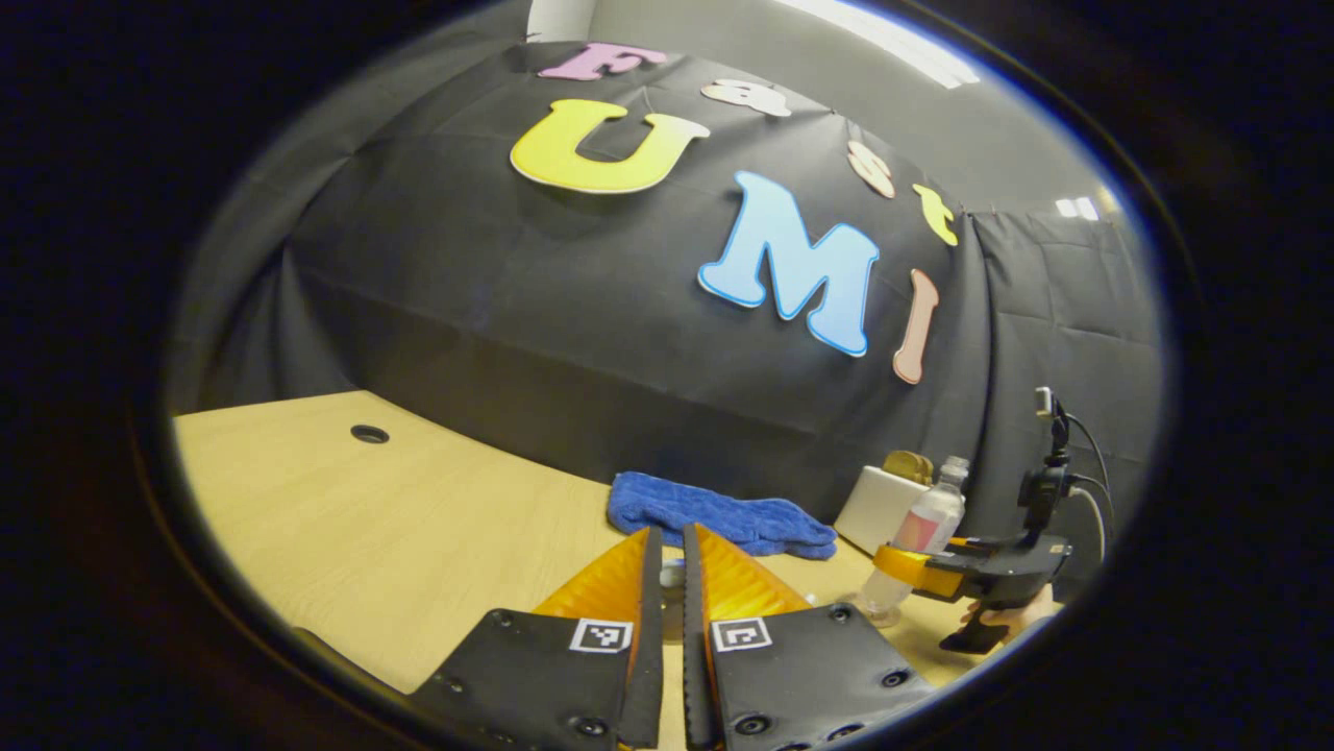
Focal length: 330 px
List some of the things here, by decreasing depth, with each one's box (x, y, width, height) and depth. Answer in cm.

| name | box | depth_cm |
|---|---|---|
| pink letter | [892, 269, 47, 116] | 63.3 |
| blue letter | [698, 171, 181, 186] | 55.9 |
| white box | [834, 466, 95, 90] | 49.9 |
| brown object | [882, 451, 52, 35] | 46.9 |
| yellow letter | [511, 99, 199, 95] | 43.8 |
| blue towel | [608, 473, 229, 87] | 40.9 |

